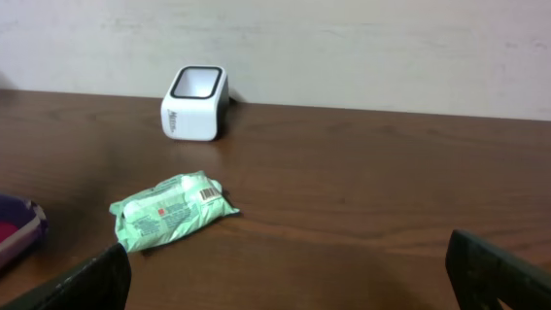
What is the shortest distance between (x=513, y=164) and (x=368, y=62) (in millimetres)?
269

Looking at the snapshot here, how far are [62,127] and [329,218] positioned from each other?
0.485 meters

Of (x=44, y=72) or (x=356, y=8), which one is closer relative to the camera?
(x=356, y=8)

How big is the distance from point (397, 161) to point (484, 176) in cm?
11.0

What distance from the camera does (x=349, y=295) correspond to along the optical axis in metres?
0.269

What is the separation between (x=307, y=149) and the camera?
0.474m

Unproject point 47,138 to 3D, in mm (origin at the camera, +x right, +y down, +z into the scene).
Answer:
(-370, -27, 512)

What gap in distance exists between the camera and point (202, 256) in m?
0.307

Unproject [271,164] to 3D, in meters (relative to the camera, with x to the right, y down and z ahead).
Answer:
(-0.005, 0.013, 0.441)

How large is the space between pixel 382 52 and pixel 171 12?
379 millimetres

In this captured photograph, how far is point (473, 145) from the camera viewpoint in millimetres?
480

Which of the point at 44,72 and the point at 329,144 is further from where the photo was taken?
the point at 44,72

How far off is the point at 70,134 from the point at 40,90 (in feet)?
0.906

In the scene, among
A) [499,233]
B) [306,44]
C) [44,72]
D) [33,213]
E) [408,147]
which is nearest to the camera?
[33,213]

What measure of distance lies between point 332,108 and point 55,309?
0.571 metres

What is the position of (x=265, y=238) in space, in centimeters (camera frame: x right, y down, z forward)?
(-1.0, 8.6, 32.5)

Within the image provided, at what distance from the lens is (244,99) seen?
2.048ft

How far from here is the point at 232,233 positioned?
33.2 cm

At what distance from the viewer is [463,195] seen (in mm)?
378

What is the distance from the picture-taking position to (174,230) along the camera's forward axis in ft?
1.033

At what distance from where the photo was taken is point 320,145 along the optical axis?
48.5 cm

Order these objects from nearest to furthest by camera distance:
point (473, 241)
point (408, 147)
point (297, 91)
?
1. point (473, 241)
2. point (408, 147)
3. point (297, 91)

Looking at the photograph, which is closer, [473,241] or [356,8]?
[473,241]
